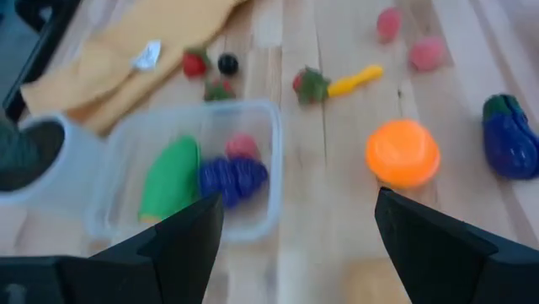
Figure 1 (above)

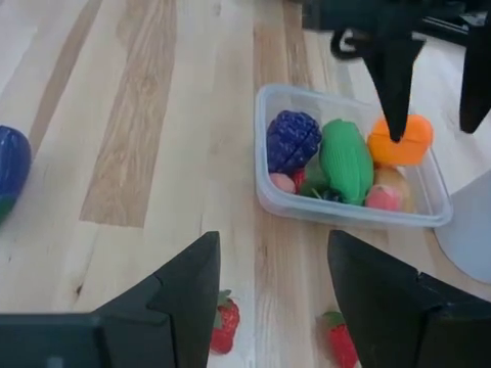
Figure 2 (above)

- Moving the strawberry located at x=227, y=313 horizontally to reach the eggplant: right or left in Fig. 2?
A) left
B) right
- A) left
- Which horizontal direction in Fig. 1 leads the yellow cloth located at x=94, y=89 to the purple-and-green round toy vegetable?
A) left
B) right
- B) right
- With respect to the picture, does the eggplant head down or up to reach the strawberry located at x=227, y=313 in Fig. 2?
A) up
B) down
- B) down
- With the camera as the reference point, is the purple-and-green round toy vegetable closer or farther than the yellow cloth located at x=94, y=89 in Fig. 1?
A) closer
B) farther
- A) closer
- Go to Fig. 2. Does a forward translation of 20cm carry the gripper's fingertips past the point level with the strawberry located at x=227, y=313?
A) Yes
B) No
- A) Yes
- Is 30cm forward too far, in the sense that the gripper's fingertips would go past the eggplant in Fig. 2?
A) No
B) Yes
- B) Yes
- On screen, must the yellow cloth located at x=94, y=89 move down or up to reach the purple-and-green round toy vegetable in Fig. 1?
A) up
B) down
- B) down
